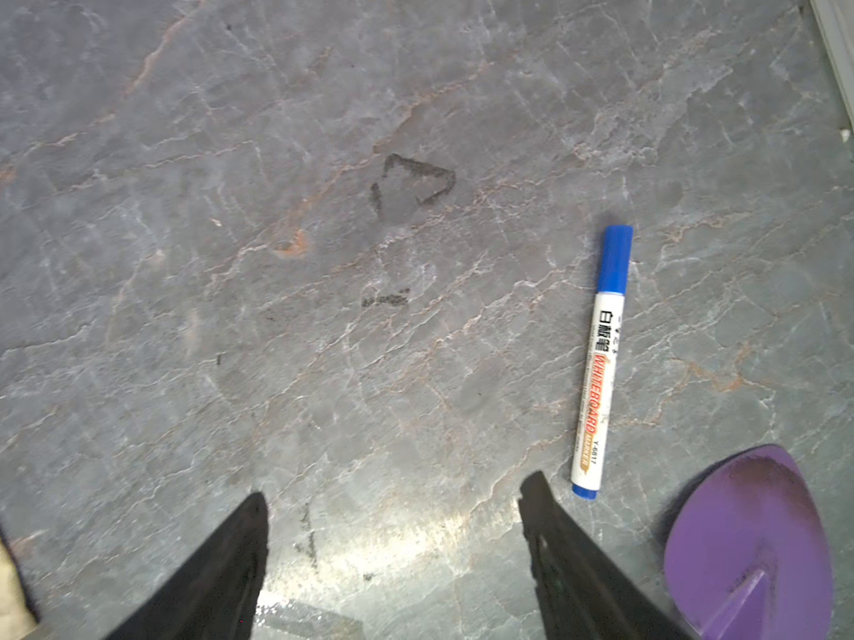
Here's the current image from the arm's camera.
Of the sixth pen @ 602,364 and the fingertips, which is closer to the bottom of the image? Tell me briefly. The fingertips are closer to the bottom edge than the sixth pen @ 602,364.
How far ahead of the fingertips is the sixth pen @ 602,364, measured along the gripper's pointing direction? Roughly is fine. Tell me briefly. The approach-axis offset between the TCP and the sixth pen @ 602,364 is 9 cm.
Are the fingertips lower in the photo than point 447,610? No.
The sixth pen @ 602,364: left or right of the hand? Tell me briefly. Aligning the TCP with the sixth pen @ 602,364 requires a shift to the right.
